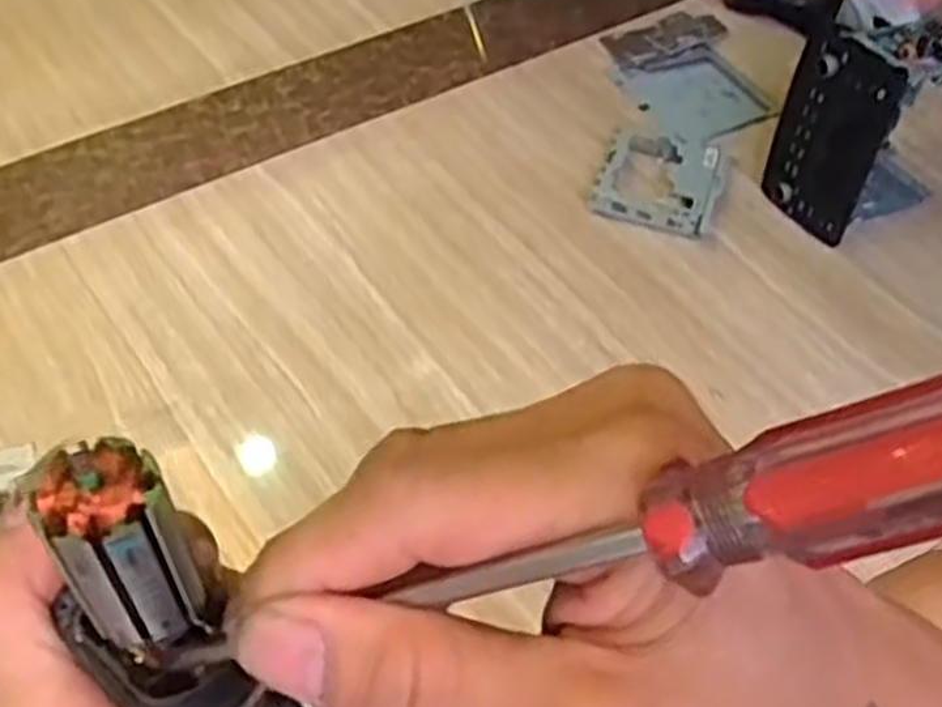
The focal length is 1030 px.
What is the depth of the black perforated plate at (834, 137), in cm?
107.6
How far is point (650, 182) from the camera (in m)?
1.154
